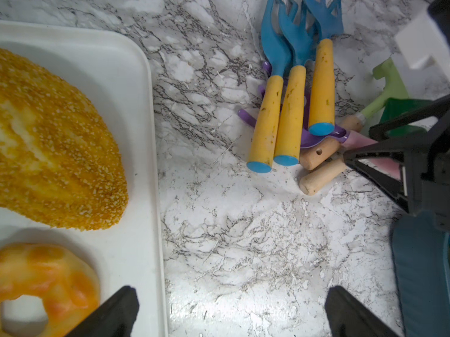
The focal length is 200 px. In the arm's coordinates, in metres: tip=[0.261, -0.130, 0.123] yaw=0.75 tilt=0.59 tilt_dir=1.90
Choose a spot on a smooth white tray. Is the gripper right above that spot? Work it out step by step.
Smooth white tray: pixel (97, 60)
Going straight down, the gripper lands at: (197, 241)
Offset right in the image ≈ -0.096 m
Offset up in the image ≈ 0.164 m
Image right, in the arm's axes = (cos(yaw), sin(yaw)) = (cos(0.75), sin(0.75)) = (0.732, 0.682)
Image up, in the arm's axes = (-sin(yaw), cos(yaw)) = (-0.682, 0.732)
Move = offset right × image right + offset up × image up = -0.096 × (0.732, 0.682) + 0.164 × (-0.682, 0.732) = (-0.182, 0.055) m
New position = tip + move = (0.261, -0.130) + (-0.182, 0.055) = (0.079, -0.075) m
Length of the move = √((-0.182)² + 0.055²) = 0.190 m
Lined up (within 0.02 m)? 0.190 ≥ 0.02, so no
